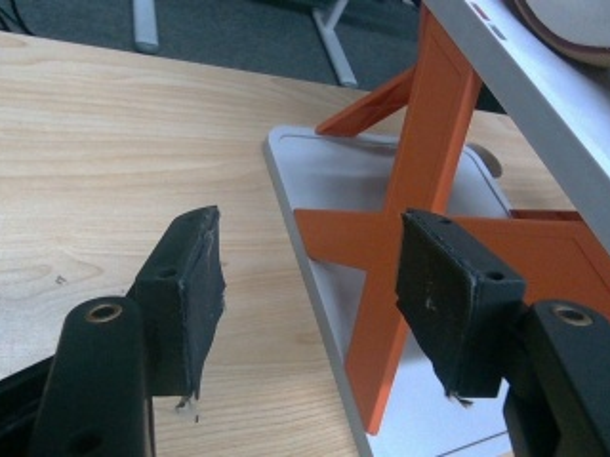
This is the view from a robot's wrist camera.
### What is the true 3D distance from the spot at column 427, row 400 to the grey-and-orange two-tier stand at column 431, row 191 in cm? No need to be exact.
Straight line: 14 cm.

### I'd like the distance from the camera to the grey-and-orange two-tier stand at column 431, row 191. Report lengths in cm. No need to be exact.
Close to 18 cm.

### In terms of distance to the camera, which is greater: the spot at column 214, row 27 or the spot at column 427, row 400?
Probably the spot at column 214, row 27.

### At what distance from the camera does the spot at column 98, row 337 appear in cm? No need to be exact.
6 cm, roughly.

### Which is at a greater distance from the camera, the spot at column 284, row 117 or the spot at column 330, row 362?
It's the spot at column 284, row 117.

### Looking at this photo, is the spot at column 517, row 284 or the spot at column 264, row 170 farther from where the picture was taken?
It's the spot at column 264, row 170.

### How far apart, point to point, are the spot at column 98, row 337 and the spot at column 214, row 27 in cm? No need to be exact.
164 cm

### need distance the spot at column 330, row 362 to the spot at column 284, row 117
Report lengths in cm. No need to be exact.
Just about 21 cm.

